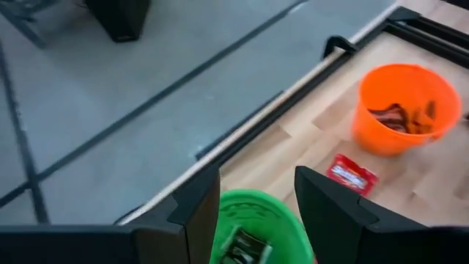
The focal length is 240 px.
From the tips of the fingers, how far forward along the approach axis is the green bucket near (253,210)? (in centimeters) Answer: 20.4 centimeters.
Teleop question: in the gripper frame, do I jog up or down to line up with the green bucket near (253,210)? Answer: Down.
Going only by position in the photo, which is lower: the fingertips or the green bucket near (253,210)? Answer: The green bucket near (253,210).
